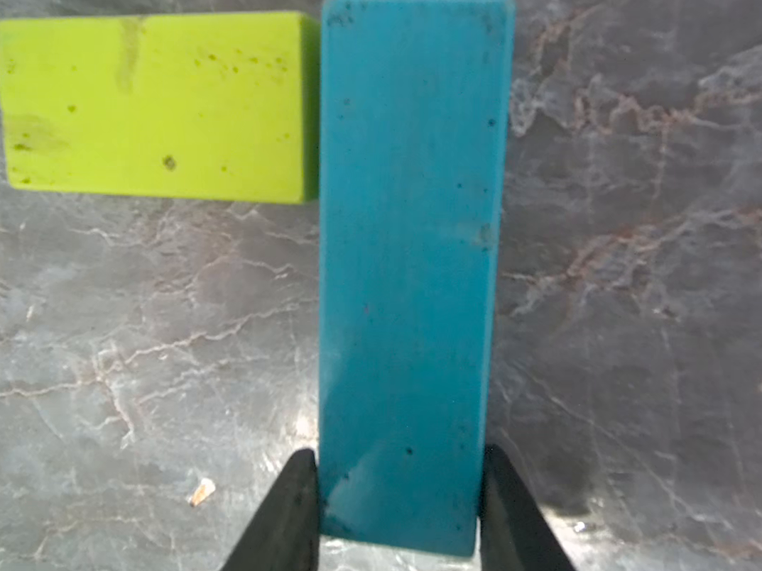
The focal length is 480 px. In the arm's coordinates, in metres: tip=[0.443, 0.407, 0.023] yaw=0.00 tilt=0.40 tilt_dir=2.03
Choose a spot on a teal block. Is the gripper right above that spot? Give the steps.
Teal block: at (429, 330)
Spot straight below the gripper: (404, 486)
Gap right in the image ≈ 0.006 m
Gap up in the image ≈ 0.034 m
Image right, in the arm's axes = (cos(yaw), sin(yaw)) = (cos(0.00), sin(0.00)) = (1.000, 0.000)
Image up, in the arm's axes = (-sin(yaw), cos(yaw)) = (0.000, 1.000)
Move = gap right · image right + gap up · image up = 0.006 · (1.000, 0.000) + 0.034 · (0.000, 1.000) = (0.006, 0.034) m
Target = tip + move = (0.443, 0.407) + (0.006, 0.034) = (0.449, 0.441) m
Distance to move = √(0.006² + 0.034²) = 0.035 m
Lined up (within 0.02 m)? 0.035 ≥ 0.02, so no
